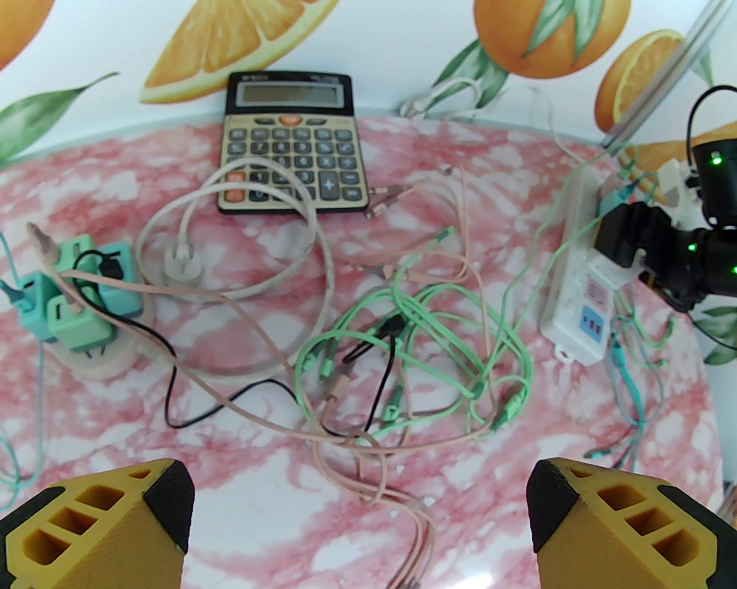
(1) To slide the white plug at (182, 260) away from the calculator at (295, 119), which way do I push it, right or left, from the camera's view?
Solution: Left.
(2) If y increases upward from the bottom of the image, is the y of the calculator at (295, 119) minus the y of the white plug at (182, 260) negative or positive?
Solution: Positive.
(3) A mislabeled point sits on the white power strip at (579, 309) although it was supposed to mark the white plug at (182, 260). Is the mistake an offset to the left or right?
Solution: Right.
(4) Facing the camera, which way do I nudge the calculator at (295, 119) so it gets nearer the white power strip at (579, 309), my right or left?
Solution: Left.
